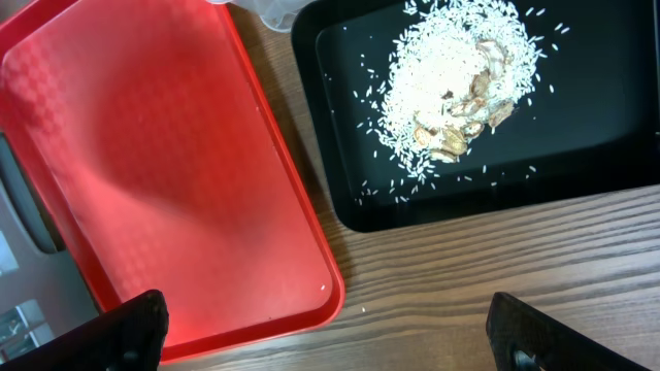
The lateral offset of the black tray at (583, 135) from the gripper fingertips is 7.9 inches to the right.
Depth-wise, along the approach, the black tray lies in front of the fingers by 7.2 inches.
